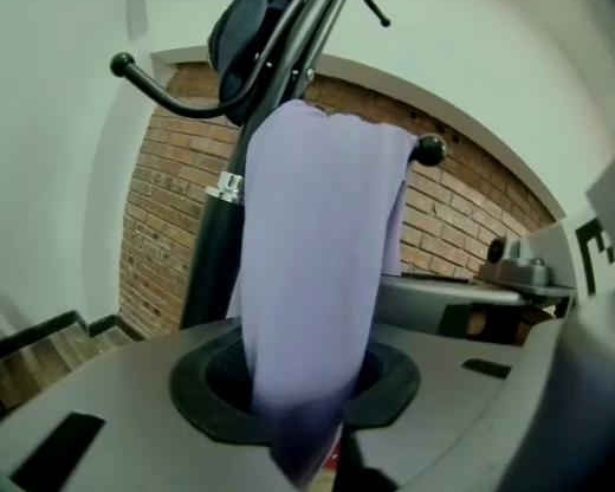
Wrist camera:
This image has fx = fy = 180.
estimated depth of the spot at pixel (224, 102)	10.8 cm
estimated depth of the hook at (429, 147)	10.9 cm
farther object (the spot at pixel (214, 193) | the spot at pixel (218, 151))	the spot at pixel (218, 151)
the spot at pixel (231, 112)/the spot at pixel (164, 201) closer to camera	the spot at pixel (231, 112)
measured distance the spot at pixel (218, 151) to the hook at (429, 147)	62.9 cm
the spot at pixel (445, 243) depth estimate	55.8 cm
